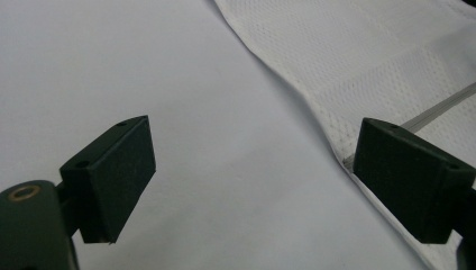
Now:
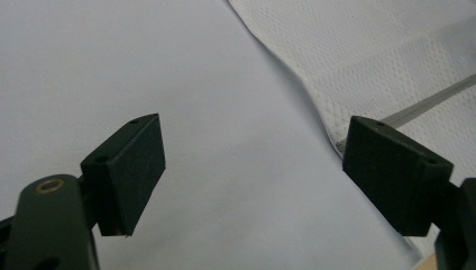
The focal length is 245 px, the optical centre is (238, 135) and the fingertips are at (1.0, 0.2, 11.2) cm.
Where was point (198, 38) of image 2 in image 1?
[194, 55]
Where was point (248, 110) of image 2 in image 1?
[249, 128]
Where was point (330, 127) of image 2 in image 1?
[335, 143]
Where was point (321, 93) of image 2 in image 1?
[323, 108]
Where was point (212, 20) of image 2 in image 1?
[208, 37]
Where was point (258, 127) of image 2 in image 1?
[260, 145]
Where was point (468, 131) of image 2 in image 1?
[473, 141]
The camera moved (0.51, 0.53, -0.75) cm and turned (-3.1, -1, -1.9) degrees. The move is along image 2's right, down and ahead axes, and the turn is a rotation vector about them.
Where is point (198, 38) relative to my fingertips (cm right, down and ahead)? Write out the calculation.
In image 1: (194, 55)
Lens distortion: small
Without the rotation = (194, 55) rotated by (3.1, 1, 1.9) degrees = (201, 39)
Disparity in x = 201 − 198 = 3 px, too small to triangulate
Estimated depth ≈ 22.5 cm
Right of the camera = (x − centre x) × depth / focal length = (198 − 238) × 22.5 / 245 = -3.7 cm
Down from the camera = (y − centre y) × depth / focal length = (38 − 135) × 22.5 / 245 = -8.9 cm
From the fingertips = (right, down, depth) − fingertips = (-3.7, -8.9, 22.5) − (1.0, 0.2, 11.2) = (-4.7, -9.1, 11.3) cm
If I closed now, would that point be between the fingertips? no
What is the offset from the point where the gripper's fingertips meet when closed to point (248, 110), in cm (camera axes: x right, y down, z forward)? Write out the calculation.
In image 1: (249, 128)
Lens distortion: small
Without the rotation = (249, 128) rotated by (3.1, 1, 1.9) degrees = (254, 115)
Disparity in x = 254 − 248 = 6 px, too small to triangulate
Estimated depth ≈ 19.8 cm
Right of the camera = (x − centre x) × depth / focal length = (248 − 238) × 19.8 / 245 = 0.8 cm
Down from the camera = (y − centre y) × depth / focal length = (110 − 135) × 19.8 / 245 = -2.0 cm
From the fingertips = (right, down, depth) − fingertips = (0.8, -2.0, 19.8) − (1.0, 0.2, 11.2) = (-0.2, -2.2, 8.6) cm
If I closed now, would that point be between the fingertips? no
